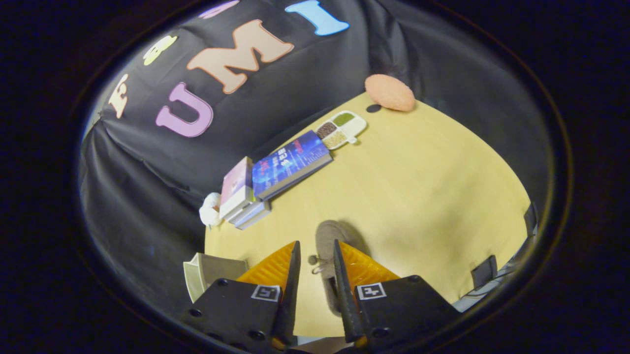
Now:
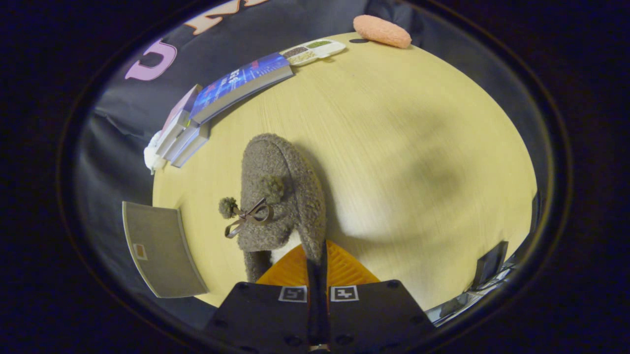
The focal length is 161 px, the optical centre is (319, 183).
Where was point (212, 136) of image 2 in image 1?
[274, 209]
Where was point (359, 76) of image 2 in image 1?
[381, 161]
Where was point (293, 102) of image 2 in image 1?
[338, 187]
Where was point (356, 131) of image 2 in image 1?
[384, 210]
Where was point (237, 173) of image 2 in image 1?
[305, 241]
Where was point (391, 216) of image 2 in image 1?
[408, 261]
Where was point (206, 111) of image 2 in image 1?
[269, 191]
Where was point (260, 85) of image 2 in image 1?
[309, 170]
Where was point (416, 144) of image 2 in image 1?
[423, 214]
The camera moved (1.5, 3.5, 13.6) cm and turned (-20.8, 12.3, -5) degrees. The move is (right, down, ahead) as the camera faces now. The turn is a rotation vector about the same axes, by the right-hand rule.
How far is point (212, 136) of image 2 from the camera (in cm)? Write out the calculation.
Match in image 1: (274, 209)
Lens distortion: too large to triangulate
Depth by eye ≈ 31.7 cm
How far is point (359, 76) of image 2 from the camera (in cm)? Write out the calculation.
Match in image 1: (381, 161)
Lens distortion: too large to triangulate
Depth by eye ≈ 22.8 cm
